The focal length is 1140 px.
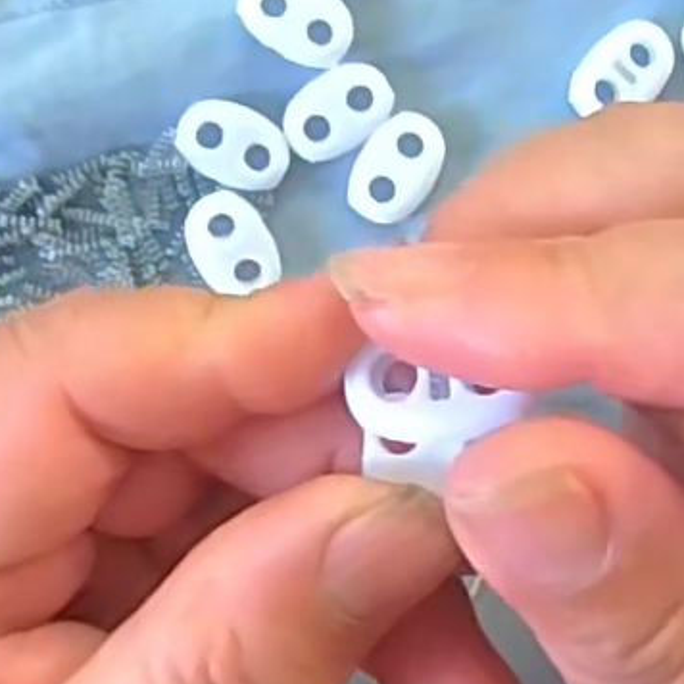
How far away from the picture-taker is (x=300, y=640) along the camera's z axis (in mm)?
127

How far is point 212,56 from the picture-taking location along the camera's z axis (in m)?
0.21

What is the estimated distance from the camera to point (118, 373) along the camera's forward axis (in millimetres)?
123

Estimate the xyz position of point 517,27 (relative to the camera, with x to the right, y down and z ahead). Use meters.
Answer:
(0.035, -0.062, 0.218)

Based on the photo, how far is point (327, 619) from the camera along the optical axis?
0.13 metres

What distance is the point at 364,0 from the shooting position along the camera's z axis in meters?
0.21

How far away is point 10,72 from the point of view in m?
0.21

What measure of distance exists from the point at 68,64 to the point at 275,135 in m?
0.04

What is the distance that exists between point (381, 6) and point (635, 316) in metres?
0.12

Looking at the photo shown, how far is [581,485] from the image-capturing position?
110 mm

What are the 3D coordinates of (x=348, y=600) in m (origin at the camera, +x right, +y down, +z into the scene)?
(0.001, 0.027, 0.128)

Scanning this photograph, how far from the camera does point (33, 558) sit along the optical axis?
0.13 metres

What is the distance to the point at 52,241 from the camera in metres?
0.22

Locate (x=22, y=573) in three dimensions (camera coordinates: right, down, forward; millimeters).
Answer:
(-34, 24, 129)

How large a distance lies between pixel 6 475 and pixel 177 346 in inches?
0.85
